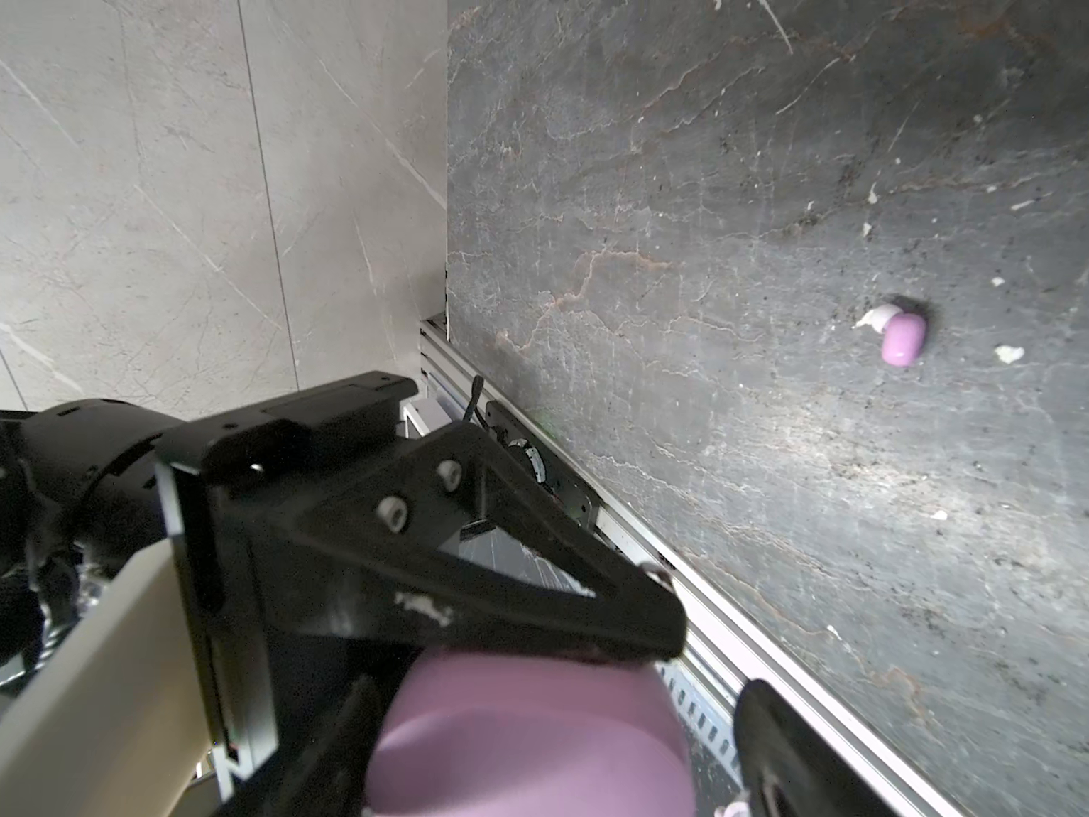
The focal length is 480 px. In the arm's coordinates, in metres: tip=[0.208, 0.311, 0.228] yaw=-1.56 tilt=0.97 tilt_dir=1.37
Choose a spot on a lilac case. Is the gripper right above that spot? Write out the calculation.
Lilac case: at (534, 760)
Going straight down, the gripper lands at: (552, 699)
Offset right in the image ≈ 0.011 m (as if seen from straight overhead; perspective puts the point's pixel left of the landing spot)
Offset up in the image ≈ 0.003 m
Image right, in the arm's axes = (cos(yaw), sin(yaw)) = (cos(-1.56), sin(-1.56)) = (0.011, -1.000)
Image up, in the arm's axes = (-sin(yaw), cos(yaw)) = (1.000, 0.011)
Move = offset right · image right + offset up · image up = 0.011 · (0.011, -1.000) + 0.003 · (1.000, 0.011) = (0.003, -0.011) m
New position = tip + move = (0.208, 0.311) + (0.003, -0.011) = (0.211, 0.300) m
Distance to move = √(0.003² + (-0.011)²) = 0.011 m
Lined up (within 0.02 m)? 0.011 < 0.02, so yes
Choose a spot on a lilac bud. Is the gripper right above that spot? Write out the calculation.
Lilac bud: at (902, 343)
Going straight down, the gripper lands at: (552, 699)
Offset right in the image ≈ -0.019 m (as if seen from straight overhead; perspective puts the point's pixel right of the landing spot)
Offset up in the image ≈ 0.048 m
Image right, in the arm's axes = (cos(yaw), sin(yaw)) = (cos(-1.56), sin(-1.56)) = (0.011, -1.000)
Image up, in the arm's axes = (-sin(yaw), cos(yaw)) = (1.000, 0.011)
Move = offset right · image right + offset up · image up = -0.019 · (0.011, -1.000) + 0.048 · (1.000, 0.011) = (0.048, 0.020) m
New position = tip + move = (0.208, 0.311) + (0.048, 0.020) = (0.256, 0.331) m
Distance to move = √(0.048² + 0.020²) = 0.052 m
Lined up (within 0.02 m)? 0.052 ≥ 0.02, so no
